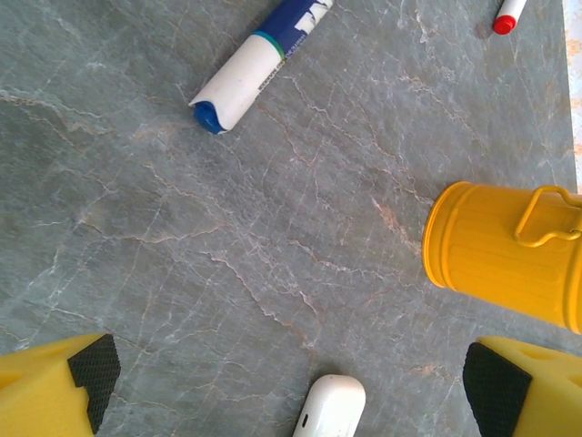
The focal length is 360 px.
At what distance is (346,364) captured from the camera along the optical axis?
0.832ft

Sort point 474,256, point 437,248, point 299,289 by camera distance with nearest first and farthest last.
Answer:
1. point 299,289
2. point 474,256
3. point 437,248

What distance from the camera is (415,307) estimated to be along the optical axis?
29.3 centimetres

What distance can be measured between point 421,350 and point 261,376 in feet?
0.554

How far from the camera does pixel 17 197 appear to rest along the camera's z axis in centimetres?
12.7

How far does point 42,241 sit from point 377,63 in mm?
201

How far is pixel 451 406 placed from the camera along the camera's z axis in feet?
1.204

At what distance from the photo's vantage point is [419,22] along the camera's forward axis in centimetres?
23.5

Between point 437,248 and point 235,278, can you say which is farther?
point 437,248

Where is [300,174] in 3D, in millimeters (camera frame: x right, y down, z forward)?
(8, -25, 200)

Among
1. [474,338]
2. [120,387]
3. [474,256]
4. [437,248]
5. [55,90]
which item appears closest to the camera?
[55,90]

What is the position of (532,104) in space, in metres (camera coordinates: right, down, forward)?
(0.245, -0.115, 0.353)

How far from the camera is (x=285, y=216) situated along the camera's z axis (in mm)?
199

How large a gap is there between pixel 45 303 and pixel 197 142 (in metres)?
0.090

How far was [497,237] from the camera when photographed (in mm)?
236

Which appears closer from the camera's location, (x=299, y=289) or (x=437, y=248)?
(x=299, y=289)

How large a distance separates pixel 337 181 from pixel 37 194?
0.495 feet

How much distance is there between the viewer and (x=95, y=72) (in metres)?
0.135

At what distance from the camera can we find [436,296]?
30.9cm

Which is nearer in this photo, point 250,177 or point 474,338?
point 250,177

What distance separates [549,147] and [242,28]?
0.391 metres

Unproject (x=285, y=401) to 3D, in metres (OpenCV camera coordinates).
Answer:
(-0.001, 0.114, 0.224)
